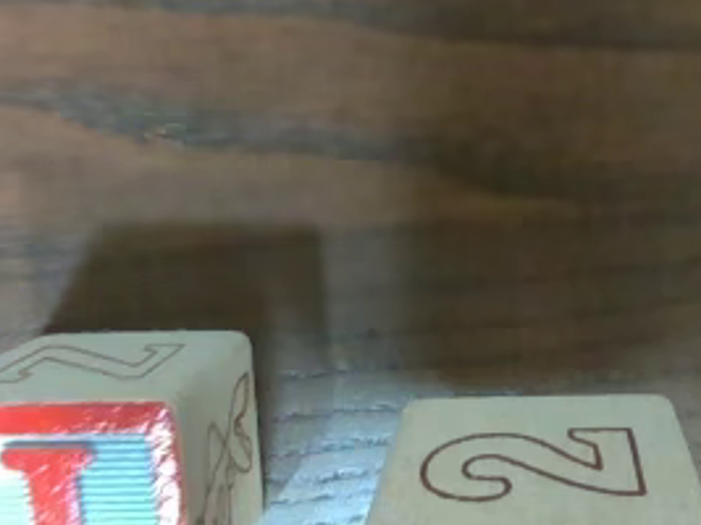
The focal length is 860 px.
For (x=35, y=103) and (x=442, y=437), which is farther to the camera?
(x=35, y=103)

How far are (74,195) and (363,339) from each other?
0.044m

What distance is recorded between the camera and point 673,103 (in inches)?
4.38

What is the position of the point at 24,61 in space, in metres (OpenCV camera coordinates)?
(-0.042, -0.026, 0.124)

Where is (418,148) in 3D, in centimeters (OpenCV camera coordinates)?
(1.0, -1.6, 11.8)

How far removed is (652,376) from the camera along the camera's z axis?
0.118 m

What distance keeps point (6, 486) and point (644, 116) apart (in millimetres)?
89

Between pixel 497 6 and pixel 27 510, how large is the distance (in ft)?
0.271

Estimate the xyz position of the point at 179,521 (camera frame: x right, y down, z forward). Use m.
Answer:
(-0.018, 0.029, 0.099)

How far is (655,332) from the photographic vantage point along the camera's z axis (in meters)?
0.117

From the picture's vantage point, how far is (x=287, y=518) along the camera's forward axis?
0.130m

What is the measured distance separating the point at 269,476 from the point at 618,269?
2.34 inches

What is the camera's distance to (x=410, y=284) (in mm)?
121

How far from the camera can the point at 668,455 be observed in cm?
8.2

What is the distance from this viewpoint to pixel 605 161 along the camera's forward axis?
0.114 metres

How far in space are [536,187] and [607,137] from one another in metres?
0.012

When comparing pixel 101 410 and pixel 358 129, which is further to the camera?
pixel 358 129

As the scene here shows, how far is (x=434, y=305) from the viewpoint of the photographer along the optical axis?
12.1 cm

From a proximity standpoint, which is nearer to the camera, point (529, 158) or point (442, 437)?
point (442, 437)

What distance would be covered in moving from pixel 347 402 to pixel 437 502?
0.158ft

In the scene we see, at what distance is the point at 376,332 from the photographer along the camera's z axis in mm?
123
